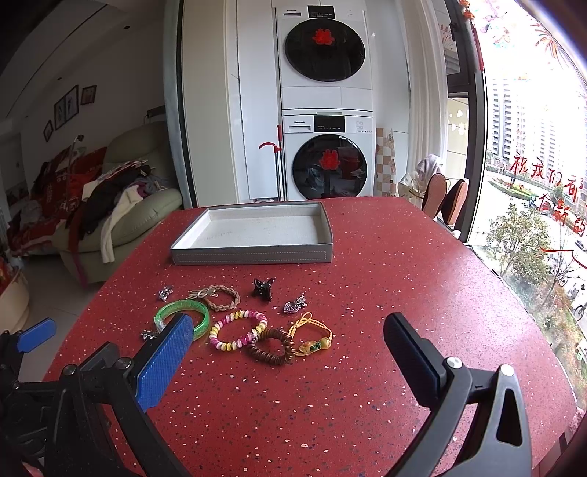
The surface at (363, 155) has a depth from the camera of 132.0 centimetres.
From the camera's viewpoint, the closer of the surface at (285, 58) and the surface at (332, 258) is the surface at (332, 258).
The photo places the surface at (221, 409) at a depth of 16.9 centimetres.
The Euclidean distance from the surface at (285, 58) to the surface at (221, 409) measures 159.2 centimetres.
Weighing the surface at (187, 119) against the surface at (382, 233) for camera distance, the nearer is the surface at (382, 233).
